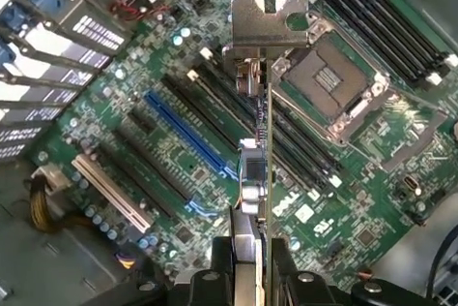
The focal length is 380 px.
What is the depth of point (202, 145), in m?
0.319
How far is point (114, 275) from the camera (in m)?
0.309
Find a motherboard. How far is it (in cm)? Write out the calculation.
Pixel: (386, 120)
Endpoints: (151, 17), (390, 247)
Span in the image = √((390 − 151)² + (247 − 17)²) = 332 px
Real span ≈ 28.4 cm
Depth = focal length × real span / span in the image = 380 × 28.4 / 332 = 32.5 cm
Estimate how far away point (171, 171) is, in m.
0.329
